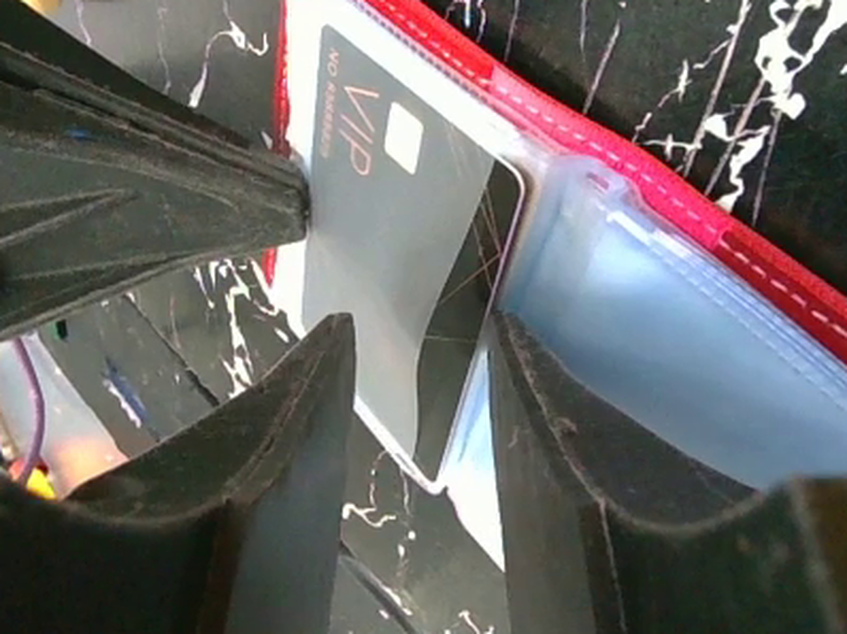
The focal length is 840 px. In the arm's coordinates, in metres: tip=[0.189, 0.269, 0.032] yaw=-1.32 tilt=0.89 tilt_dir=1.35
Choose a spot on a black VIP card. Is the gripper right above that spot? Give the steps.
Black VIP card: pixel (416, 205)
Going straight down, the gripper lands at: (453, 316)
Offset right in the picture ≈ -0.011 m
Offset up in the picture ≈ 0.019 m
Picture right, in the arm's axes = (cos(yaw), sin(yaw)) = (cos(-1.32), sin(-1.32)) = (0.248, -0.969)
Picture up, in the arm's axes = (-sin(yaw), cos(yaw)) = (0.969, 0.248)
Move = offset right · picture right + offset up · picture up = -0.011 · (0.248, -0.969) + 0.019 · (0.969, 0.248) = (0.016, 0.015) m
New position = tip + move = (0.189, 0.269) + (0.016, 0.015) = (0.205, 0.284) m
Distance to move = √(0.016² + 0.015²) = 0.022 m
Lined up (within 0.02 m)? 0.022 ≥ 0.02, so no
